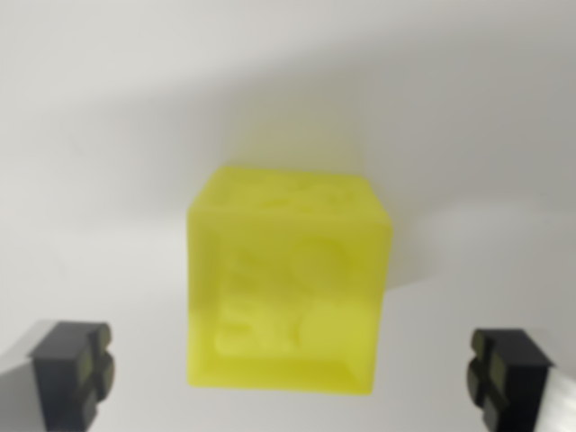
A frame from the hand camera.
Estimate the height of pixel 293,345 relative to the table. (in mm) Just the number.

49

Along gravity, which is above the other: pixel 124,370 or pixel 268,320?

pixel 268,320

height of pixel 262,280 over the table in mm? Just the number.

48

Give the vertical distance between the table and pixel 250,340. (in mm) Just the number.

49

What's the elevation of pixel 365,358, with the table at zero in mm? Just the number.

50

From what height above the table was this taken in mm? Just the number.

163

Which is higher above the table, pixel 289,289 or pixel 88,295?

pixel 289,289

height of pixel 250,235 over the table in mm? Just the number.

49

